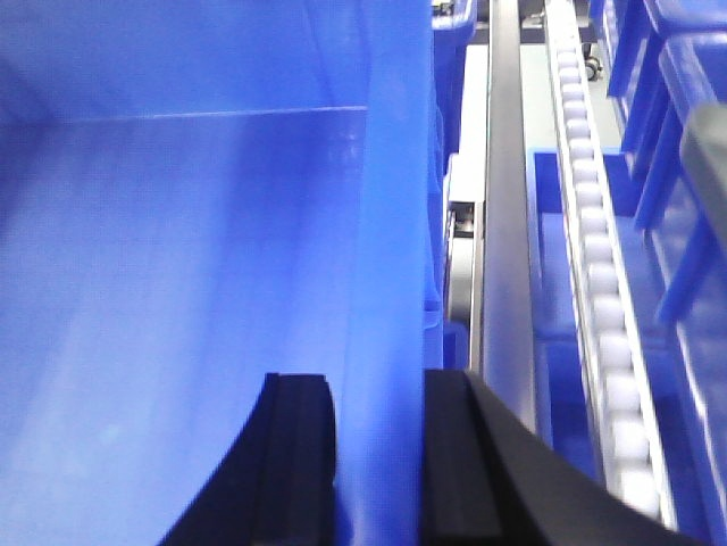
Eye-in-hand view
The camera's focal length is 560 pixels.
Query: the spot at (250,63) or the spot at (458,443) nearer to camera
Result: spot at (458,443)
Query: the spot at (139,170) or the spot at (424,386) nearer to camera
Result: spot at (424,386)
Query: the spot at (214,129) or the spot at (357,528) nearer to camera
Result: spot at (357,528)
Query: Let me know the depth of the spot at (406,391). Measure in cm. Leave out the unit.
Result: 10.7
